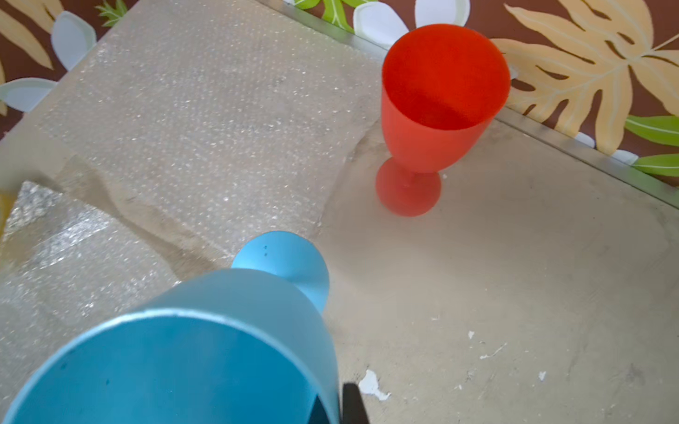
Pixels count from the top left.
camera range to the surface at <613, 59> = 12.4 inches
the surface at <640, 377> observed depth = 11.6 inches
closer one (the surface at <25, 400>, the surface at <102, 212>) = the surface at <25, 400>
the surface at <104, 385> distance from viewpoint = 3.7 inches
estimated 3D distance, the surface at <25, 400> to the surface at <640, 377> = 17.1 inches
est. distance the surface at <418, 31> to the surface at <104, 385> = 9.8 inches
